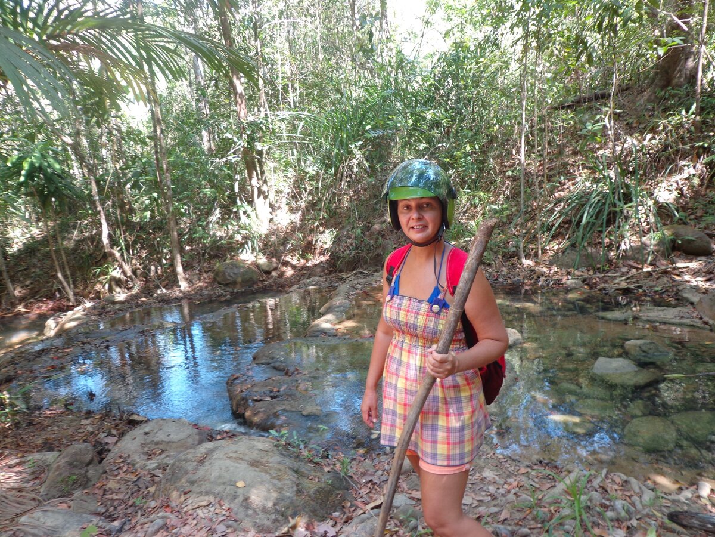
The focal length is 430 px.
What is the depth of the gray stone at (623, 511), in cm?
212.1
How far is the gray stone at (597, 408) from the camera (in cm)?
346.1
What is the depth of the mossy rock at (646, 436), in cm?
304.9
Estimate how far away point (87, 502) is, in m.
2.527
